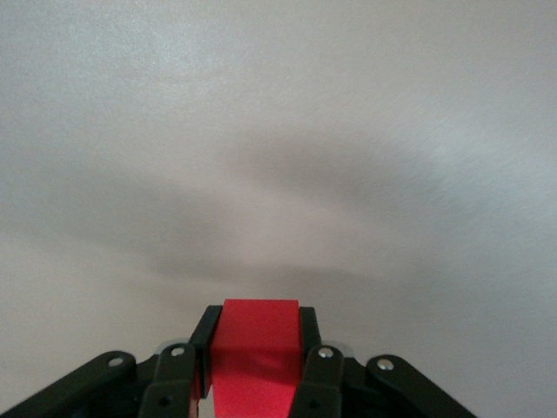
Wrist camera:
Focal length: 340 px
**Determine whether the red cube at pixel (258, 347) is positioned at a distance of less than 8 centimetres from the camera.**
no

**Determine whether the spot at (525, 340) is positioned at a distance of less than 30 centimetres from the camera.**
yes

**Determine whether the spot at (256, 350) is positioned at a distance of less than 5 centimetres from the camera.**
no

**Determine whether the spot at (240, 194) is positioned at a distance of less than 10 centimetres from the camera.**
no

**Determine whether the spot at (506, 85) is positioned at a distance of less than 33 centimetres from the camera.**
yes

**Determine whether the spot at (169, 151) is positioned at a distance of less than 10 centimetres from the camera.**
no

